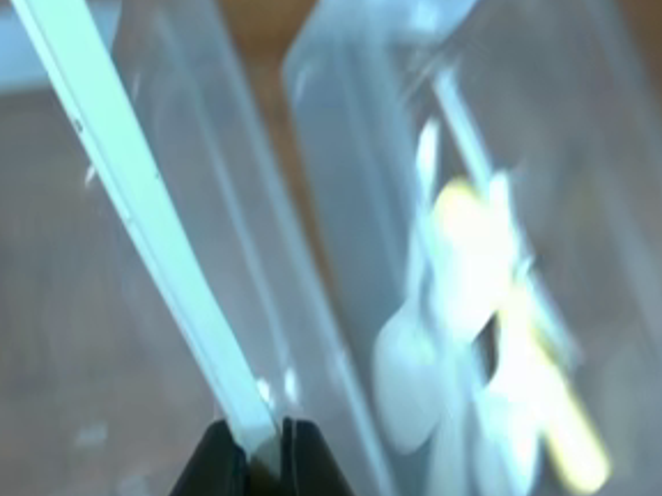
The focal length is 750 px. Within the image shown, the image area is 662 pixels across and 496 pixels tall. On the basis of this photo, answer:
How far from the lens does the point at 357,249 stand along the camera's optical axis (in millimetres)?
364

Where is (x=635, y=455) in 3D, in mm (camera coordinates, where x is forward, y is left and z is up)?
(398, -153, -104)

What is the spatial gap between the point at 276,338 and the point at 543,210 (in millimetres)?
177

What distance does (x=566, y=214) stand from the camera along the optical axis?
0.43 metres

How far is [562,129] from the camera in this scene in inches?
15.76

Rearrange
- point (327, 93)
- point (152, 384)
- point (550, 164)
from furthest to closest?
point (550, 164) → point (327, 93) → point (152, 384)

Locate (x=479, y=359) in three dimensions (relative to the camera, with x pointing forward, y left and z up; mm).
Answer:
(362, -68, -51)

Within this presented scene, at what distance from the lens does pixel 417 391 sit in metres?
0.34

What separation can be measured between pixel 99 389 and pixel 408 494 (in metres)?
0.14

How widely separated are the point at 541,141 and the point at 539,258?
6.4cm

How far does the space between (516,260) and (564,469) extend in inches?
4.03

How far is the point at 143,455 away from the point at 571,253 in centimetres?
25.3

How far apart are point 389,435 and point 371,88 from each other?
17.6cm

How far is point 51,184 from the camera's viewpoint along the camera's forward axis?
0.31 meters

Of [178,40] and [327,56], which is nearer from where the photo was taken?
[178,40]

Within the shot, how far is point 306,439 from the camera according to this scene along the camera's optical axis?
0.09 m

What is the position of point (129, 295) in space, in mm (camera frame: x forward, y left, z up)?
(314, 86, -20)

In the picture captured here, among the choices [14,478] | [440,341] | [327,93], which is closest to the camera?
[14,478]

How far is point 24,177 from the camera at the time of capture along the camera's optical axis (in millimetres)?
309

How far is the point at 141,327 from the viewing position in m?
0.31

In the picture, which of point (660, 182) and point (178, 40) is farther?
point (660, 182)

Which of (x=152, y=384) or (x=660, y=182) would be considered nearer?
(x=152, y=384)

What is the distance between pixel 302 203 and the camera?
0.36 m
